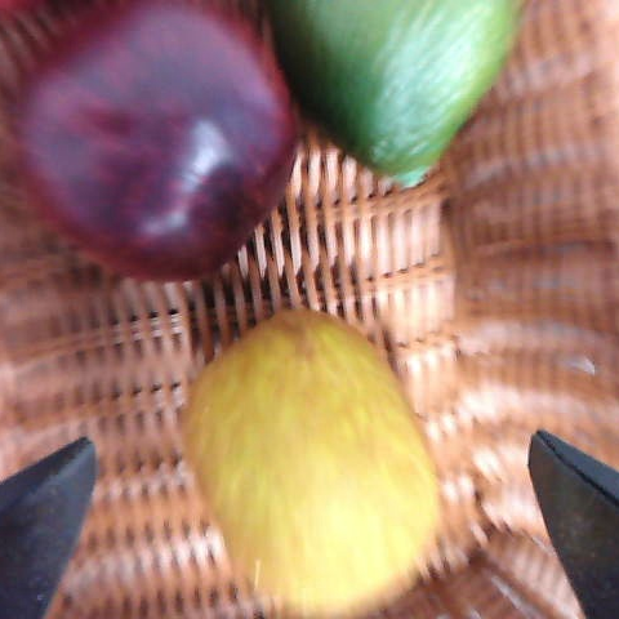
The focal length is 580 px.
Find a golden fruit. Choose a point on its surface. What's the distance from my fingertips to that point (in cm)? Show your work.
Where the fingertips would meet: at (319, 451), depth ≈ 12.3 cm
Golden fruit: at (311, 458), depth ≈ 12.5 cm
Forward = object depth - fingertip depth = 12.5 - 12.3 = 0.2 cm
Right of the fingertips ≈ -0.2 cm
Down from the fingertips ≈ 0.2 cm
Straight-line distance = √(forward² + right² + down²) = √(0.2² + (-0.2)² + 0.2²) = 0.3 cm
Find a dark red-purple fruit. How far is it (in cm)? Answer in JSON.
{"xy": [156, 136], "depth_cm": 10.5}
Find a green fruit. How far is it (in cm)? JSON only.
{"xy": [397, 71], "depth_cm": 12.1}
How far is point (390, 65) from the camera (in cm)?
12.0
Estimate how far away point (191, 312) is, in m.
0.167
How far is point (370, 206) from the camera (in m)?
0.171
